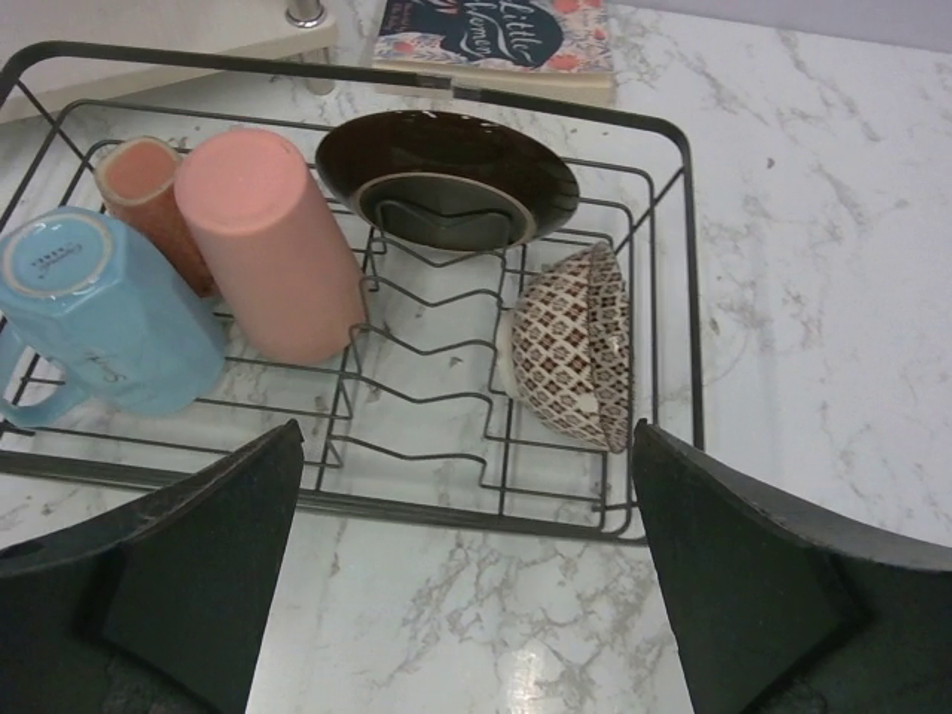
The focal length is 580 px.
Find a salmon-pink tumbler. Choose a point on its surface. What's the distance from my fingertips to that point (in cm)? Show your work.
Where the fingertips would meet: pixel (465, 439), depth: about 14.9 cm
Salmon-pink tumbler: pixel (265, 231), depth: about 26.0 cm
Forward = object depth - fingertip depth = 26.0 - 14.9 = 11.1 cm
Right of the fingertips: about -9.1 cm
Down from the fingertips: about -7.8 cm
Straight-line distance = sqrt(forward^2 + right^2 + down^2) = sqrt(11.1^2 + (-9.1)^2 + (-7.8)^2) = 16.3 cm
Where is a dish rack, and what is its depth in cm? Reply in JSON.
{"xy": [418, 438], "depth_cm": 37.7}
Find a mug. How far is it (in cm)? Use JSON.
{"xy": [94, 298], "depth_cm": 26.0}
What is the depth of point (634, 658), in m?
0.33
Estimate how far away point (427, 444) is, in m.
0.38
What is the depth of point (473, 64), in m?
0.47
